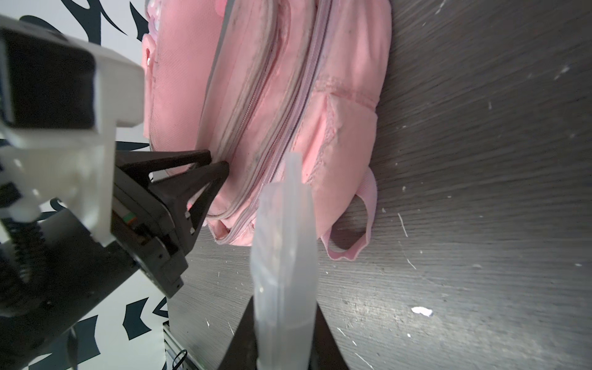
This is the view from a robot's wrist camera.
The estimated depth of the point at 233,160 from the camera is 19 centimeters.
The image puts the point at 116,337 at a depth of 59 centimeters.
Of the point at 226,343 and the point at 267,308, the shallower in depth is the point at 267,308.
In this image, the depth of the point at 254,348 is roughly 7 centimeters.
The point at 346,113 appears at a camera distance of 13 centimeters.
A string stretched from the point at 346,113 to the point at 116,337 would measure 82 centimeters.
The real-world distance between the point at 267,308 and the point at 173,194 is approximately 11 centimeters.
